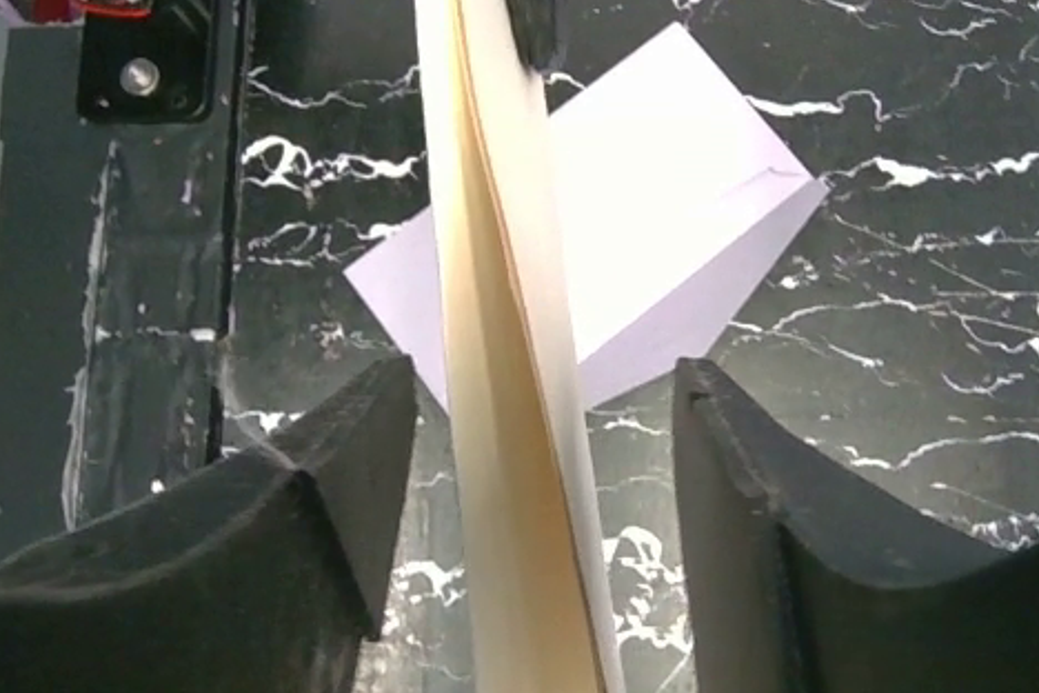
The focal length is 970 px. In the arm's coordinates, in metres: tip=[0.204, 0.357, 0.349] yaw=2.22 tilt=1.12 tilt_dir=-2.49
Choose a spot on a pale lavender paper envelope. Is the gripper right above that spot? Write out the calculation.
Pale lavender paper envelope: at (693, 196)
Spot straight below the gripper: (537, 376)
Error right in the image ≈ 0.064 m
Error up in the image ≈ 0.135 m
Image right, in the arm's axes = (cos(yaw), sin(yaw)) = (cos(2.22), sin(2.22)) = (-0.605, 0.797)
Image up, in the arm's axes = (-sin(yaw), cos(yaw)) = (-0.797, -0.605)
Move = error right * image right + error up * image up = 0.064 * (-0.605, 0.797) + 0.135 * (-0.797, -0.605) = (-0.146, -0.031) m
Goal = tip + move = (0.204, 0.357) + (-0.146, -0.031) = (0.058, 0.326) m
Distance to move = sqrt((-0.146)^2 + (-0.031)^2) = 0.149 m
Lined up (within 0.02 m)? 0.149 >= 0.02, so no
